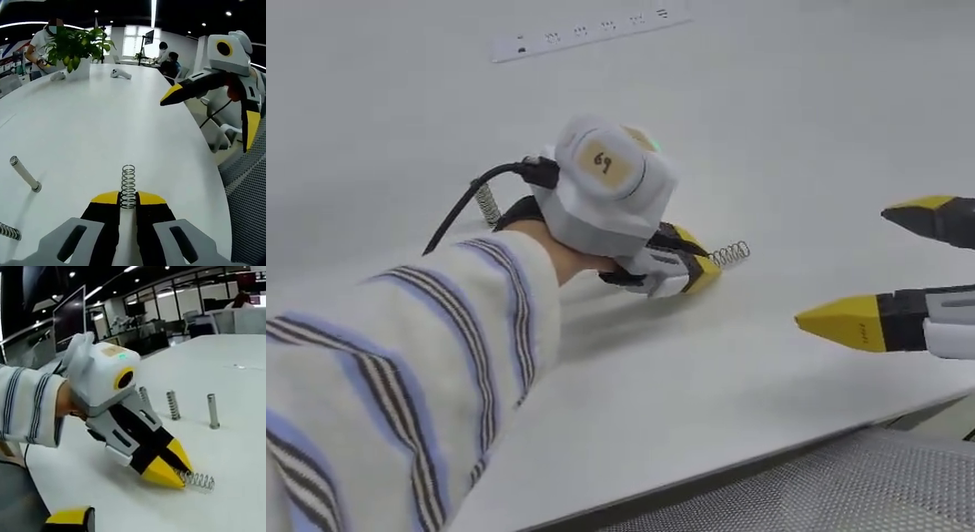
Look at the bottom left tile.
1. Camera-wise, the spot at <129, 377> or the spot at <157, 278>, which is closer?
the spot at <129, 377>
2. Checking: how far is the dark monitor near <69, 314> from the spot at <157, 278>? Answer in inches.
234.2 inches
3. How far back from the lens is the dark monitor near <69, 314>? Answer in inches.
28.3 inches
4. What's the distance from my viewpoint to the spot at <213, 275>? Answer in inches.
185.3 inches
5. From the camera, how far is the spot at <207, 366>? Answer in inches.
23.4 inches
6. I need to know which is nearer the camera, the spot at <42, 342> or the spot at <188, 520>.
the spot at <188, 520>
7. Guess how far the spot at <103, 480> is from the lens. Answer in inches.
10.8 inches
